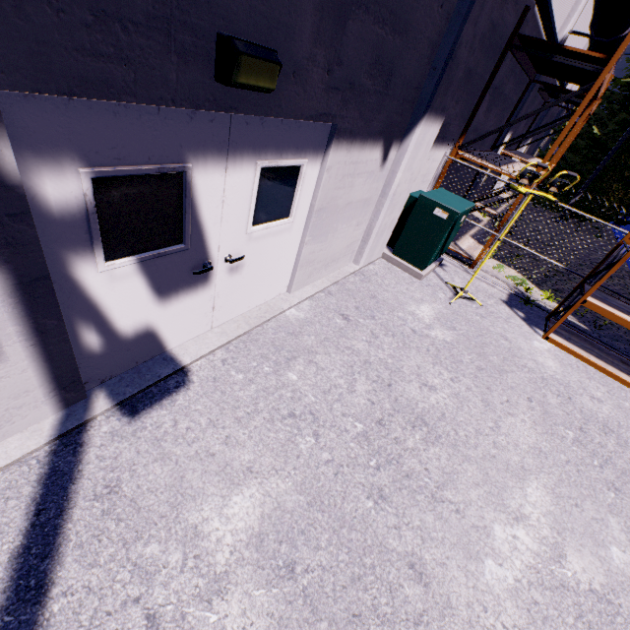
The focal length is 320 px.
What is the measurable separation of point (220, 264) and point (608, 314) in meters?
6.72

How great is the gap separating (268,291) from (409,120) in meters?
3.50

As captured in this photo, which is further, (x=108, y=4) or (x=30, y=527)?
(x=30, y=527)

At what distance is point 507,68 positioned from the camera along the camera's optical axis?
731 cm

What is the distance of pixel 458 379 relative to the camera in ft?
15.7

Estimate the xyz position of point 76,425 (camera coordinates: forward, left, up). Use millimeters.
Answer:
(2811, 2130, -988)

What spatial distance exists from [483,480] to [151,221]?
432 cm

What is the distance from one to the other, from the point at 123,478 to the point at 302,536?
1592 millimetres

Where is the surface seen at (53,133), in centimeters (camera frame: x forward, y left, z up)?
(180, 149, 104)

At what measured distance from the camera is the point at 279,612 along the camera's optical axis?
2291 mm

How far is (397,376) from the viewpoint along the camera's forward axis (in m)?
4.47

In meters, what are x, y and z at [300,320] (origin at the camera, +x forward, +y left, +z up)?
(4.82, 0.22, -0.08)

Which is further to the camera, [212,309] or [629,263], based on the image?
[629,263]

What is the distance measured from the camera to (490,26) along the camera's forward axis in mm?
5316

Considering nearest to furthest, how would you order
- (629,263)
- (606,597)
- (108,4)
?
(108,4)
(606,597)
(629,263)

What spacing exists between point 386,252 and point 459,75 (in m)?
3.29

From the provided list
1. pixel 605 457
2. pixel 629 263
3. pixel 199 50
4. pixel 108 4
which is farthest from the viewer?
pixel 629 263

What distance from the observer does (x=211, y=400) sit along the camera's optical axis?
11.2 ft

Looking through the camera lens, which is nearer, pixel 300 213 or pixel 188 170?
pixel 188 170

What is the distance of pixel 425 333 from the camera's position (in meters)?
5.47

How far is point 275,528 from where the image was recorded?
2680 mm

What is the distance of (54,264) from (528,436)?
18.1 ft

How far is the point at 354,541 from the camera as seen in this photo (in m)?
2.77
